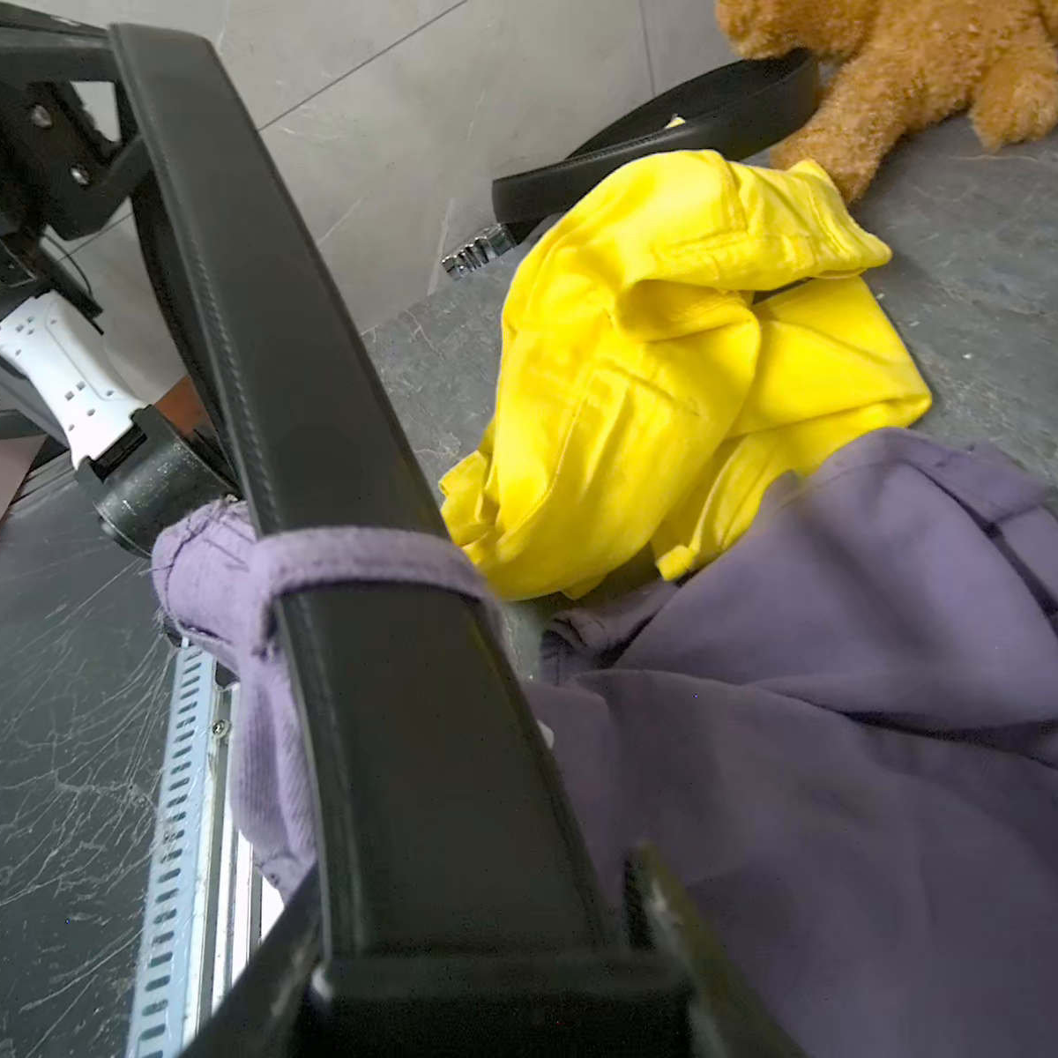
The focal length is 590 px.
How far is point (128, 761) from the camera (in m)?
0.445
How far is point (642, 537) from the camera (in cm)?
32.7
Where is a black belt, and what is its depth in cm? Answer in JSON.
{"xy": [744, 104], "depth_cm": 40.1}
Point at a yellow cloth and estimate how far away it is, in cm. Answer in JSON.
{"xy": [674, 391], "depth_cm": 35.7}
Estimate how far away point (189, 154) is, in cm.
14.0
